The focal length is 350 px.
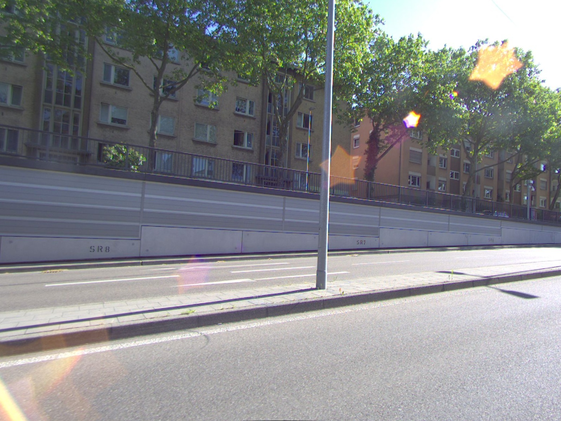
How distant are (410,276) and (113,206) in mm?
10051

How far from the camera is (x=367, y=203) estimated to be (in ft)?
60.0

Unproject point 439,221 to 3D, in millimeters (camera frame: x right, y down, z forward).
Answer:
(9820, 677, 21274)

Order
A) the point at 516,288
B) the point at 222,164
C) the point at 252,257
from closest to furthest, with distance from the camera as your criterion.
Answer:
the point at 516,288 < the point at 252,257 < the point at 222,164

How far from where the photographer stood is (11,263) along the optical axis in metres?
10.6

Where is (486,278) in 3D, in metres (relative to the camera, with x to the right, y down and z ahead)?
(4.61, 1.45, 7.69)

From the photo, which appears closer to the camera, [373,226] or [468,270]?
[468,270]

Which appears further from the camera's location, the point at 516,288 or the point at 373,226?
the point at 373,226

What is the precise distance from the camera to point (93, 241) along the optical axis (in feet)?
38.8

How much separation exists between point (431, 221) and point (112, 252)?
17450mm

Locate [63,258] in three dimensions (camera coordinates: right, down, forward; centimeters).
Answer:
(-717, 152, 1147)

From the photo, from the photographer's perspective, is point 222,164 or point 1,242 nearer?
point 1,242

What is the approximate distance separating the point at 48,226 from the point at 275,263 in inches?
294

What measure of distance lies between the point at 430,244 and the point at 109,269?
17675 mm

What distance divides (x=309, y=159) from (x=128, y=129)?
1597 centimetres

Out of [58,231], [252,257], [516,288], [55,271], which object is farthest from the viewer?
[252,257]

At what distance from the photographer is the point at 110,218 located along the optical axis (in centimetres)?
1217

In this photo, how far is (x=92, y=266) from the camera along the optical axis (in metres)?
11.2

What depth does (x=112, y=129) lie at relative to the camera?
24.7 m

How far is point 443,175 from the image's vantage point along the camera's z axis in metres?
43.0

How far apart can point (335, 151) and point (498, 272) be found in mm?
27415

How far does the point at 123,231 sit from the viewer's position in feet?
40.5

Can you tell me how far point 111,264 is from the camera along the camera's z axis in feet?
37.7
